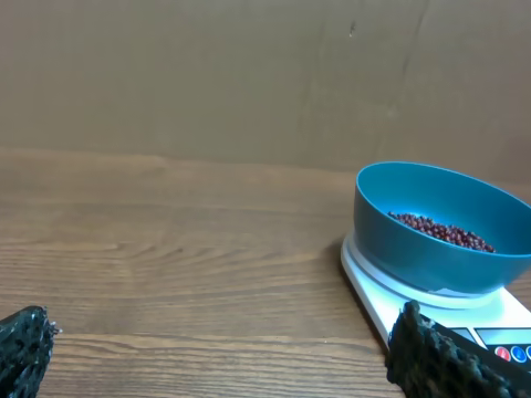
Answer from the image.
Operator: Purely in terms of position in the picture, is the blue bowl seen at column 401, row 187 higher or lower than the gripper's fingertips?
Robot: higher
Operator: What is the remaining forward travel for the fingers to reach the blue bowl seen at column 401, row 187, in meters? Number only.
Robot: 0.307
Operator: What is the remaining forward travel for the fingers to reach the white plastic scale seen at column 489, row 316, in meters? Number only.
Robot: 0.173
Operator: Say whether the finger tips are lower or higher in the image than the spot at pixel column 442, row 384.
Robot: higher
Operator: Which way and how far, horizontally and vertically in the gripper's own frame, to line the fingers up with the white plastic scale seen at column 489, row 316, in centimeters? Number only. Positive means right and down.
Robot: (+23.7, +16.4)
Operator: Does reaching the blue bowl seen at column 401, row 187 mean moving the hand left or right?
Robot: right
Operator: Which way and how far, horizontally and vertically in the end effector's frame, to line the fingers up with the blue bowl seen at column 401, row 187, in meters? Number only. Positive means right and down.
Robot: (+0.200, +0.096)
